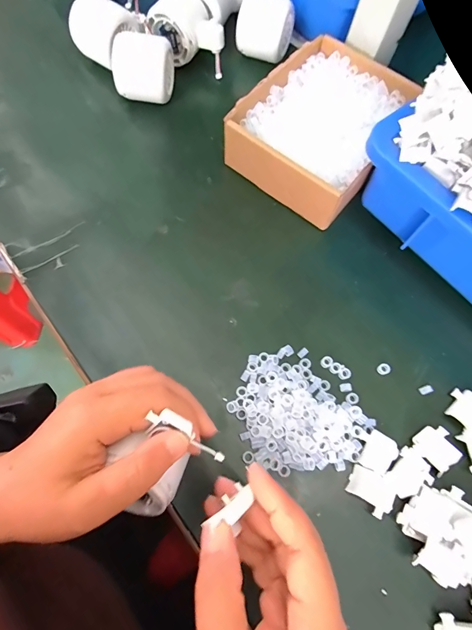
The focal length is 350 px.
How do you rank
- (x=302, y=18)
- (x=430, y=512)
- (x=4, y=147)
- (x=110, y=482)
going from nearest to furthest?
(x=110, y=482) → (x=430, y=512) → (x=4, y=147) → (x=302, y=18)

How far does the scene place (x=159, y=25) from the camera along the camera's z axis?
15.14 inches

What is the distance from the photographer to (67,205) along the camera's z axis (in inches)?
13.23

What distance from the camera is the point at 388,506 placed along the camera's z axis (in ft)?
0.855

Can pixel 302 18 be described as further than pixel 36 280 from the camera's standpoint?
Yes

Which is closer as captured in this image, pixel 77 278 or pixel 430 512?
pixel 430 512

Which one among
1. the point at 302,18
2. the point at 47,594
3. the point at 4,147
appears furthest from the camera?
the point at 302,18

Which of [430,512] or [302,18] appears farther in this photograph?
[302,18]

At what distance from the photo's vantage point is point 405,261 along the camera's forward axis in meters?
0.351

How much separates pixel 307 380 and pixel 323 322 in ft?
0.185

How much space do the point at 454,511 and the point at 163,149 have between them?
0.419m

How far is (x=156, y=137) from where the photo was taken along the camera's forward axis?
393 mm

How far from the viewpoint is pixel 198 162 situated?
0.377 metres

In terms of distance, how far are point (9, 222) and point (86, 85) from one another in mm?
201

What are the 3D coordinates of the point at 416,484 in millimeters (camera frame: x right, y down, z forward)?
(134, 126, 264)

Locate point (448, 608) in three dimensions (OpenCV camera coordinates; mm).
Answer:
(144, 198, 240)

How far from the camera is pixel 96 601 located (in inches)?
11.28

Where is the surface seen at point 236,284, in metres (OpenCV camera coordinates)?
(0.000, -0.028, 0.329)

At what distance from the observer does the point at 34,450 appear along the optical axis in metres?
0.194

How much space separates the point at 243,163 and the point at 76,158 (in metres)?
0.171

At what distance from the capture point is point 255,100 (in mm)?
348

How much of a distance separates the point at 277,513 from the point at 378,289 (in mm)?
232

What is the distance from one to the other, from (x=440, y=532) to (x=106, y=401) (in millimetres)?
242
